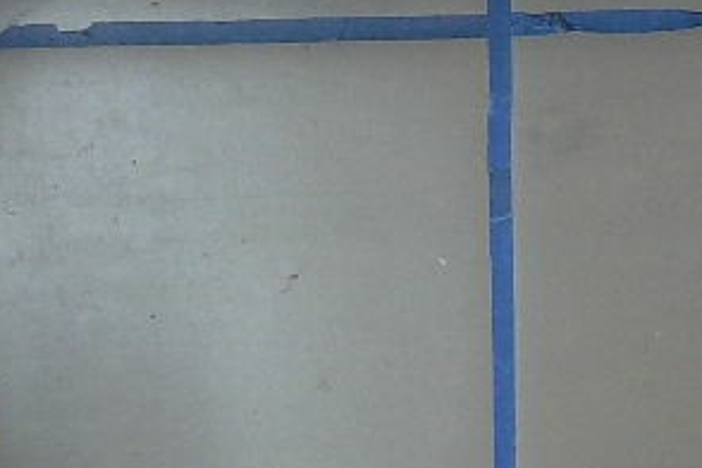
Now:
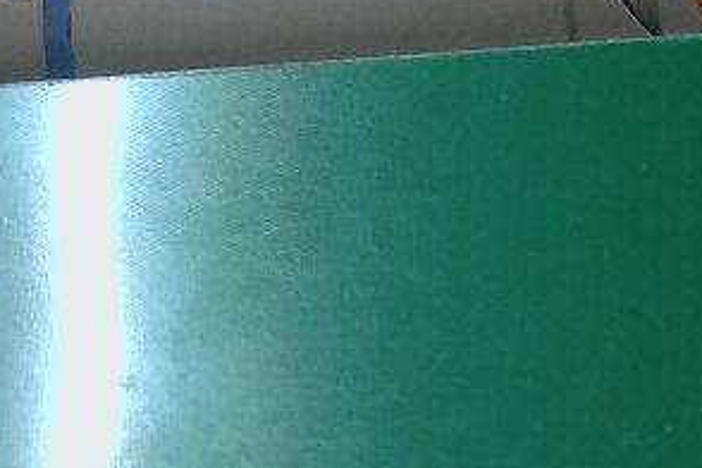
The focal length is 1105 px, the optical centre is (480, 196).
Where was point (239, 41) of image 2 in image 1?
out of view
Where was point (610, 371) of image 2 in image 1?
out of view
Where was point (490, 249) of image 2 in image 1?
out of view
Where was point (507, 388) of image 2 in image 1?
out of view
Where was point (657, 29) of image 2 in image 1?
out of view
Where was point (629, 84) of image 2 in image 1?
out of view
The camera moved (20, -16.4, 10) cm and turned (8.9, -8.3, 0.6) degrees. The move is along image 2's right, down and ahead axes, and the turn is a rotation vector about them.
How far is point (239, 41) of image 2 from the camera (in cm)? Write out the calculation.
Match in image 1: out of view, so can't triangulate
Depth by eye ≈ 35.1 cm
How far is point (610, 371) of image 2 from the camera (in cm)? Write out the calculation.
Match in image 1: out of view, so can't triangulate
Depth by eye ≈ 27.0 cm
